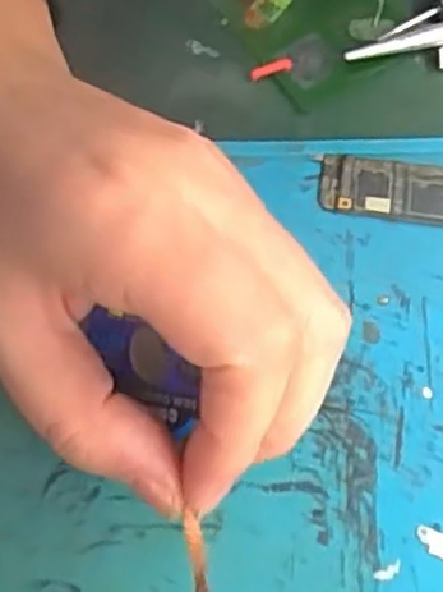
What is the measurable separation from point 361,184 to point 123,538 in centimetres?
12.2

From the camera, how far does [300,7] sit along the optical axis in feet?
0.93

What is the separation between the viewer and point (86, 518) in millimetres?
233

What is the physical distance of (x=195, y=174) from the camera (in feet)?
0.60

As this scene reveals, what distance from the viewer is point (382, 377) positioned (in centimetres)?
24.1

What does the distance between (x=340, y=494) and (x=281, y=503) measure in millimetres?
16

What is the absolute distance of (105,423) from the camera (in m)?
0.19

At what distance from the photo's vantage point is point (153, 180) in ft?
0.58

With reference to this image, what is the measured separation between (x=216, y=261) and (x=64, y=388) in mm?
47

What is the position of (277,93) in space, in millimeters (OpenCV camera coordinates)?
(19, -69, 273)

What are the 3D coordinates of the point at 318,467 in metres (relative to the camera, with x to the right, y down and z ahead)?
(0.027, 0.045, 0.234)

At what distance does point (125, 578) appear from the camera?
0.748 ft

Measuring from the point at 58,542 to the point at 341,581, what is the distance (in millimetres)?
74

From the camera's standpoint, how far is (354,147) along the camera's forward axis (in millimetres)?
261

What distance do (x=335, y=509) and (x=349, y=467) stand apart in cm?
1.1

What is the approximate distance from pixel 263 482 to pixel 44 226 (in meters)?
0.10

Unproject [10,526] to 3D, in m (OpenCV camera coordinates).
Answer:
(-0.055, 0.058, 0.232)

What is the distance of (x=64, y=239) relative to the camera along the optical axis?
174 millimetres
